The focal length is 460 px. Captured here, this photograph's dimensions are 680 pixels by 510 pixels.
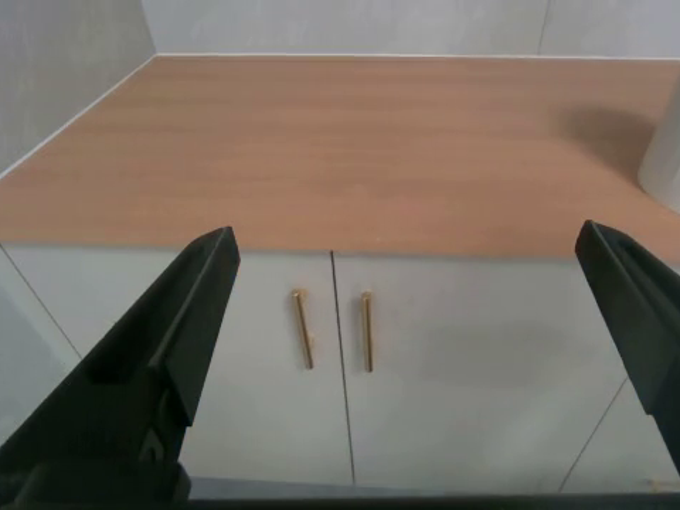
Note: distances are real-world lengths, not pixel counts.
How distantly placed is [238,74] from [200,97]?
0.416 feet

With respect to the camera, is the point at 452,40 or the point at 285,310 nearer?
the point at 285,310

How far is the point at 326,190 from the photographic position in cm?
57.3

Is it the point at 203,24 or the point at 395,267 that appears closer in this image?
the point at 395,267

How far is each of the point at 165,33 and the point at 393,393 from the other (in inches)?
34.01

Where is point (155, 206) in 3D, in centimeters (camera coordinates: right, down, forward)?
(-21.9, -5.9, 56.9)

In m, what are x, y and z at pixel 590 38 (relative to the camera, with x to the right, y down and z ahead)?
(0.506, -0.437, 0.885)

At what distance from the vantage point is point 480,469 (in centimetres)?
88.8

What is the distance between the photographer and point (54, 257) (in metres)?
0.58

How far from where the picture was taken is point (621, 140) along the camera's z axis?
2.102ft

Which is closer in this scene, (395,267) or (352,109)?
(395,267)

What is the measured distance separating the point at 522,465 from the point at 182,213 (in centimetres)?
76.9

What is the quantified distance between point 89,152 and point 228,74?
35.0 cm

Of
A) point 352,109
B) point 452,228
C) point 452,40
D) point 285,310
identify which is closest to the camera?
point 452,228

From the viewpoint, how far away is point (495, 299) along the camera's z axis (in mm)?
542

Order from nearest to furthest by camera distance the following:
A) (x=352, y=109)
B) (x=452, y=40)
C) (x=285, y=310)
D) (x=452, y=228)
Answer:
(x=452, y=228) → (x=285, y=310) → (x=352, y=109) → (x=452, y=40)

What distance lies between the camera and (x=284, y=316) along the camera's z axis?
0.61m

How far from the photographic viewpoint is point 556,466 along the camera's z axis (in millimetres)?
846

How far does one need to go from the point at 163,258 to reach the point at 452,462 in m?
0.67

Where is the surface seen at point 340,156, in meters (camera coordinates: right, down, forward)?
(0.003, -0.137, 0.640)

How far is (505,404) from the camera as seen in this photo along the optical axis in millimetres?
707

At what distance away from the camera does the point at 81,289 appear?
623 mm

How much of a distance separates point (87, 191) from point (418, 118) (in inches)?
19.07
